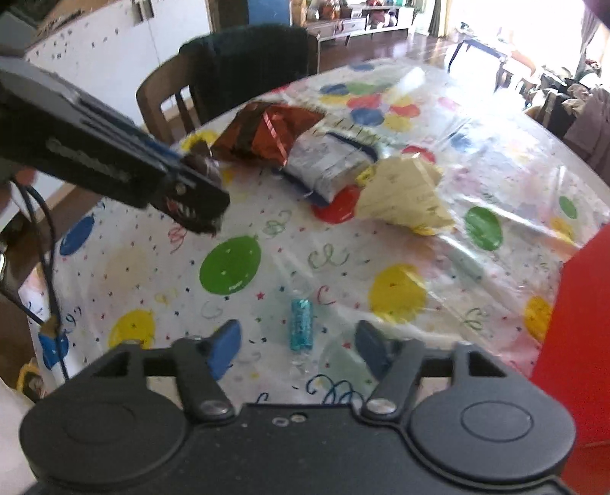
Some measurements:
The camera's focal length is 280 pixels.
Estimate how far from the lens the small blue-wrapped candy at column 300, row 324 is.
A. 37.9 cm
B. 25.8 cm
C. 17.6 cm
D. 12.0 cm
C
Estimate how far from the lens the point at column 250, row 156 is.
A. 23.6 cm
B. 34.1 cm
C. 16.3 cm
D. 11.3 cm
A
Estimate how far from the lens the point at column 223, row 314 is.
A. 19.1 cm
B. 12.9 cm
A
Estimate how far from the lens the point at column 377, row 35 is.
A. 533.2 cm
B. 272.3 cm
B
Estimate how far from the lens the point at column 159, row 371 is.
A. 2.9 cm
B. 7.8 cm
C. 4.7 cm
B
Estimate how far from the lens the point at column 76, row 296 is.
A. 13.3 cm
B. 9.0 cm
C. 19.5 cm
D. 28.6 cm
C
